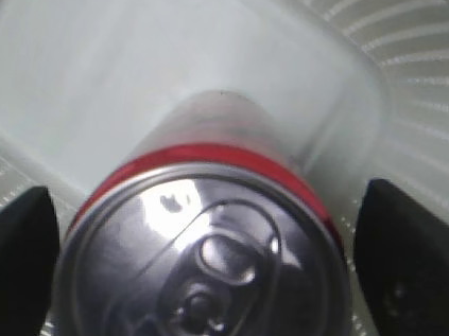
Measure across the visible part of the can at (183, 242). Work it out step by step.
Real size ~ 4.8 cm
Opposite edges: (66, 242), (340, 242)
Apparent size = 340 - 66 = 274 px
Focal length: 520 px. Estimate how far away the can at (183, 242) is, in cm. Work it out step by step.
Depth = focal length * real size / apparent size = 520 * 4.8 / 274 = 9.1 cm
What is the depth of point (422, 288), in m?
0.09
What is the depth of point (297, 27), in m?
0.22
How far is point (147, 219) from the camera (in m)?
0.09
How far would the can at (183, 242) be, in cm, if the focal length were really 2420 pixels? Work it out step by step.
Depth = focal length * real size / apparent size = 2420 * 4.8 / 274 = 42.4 cm
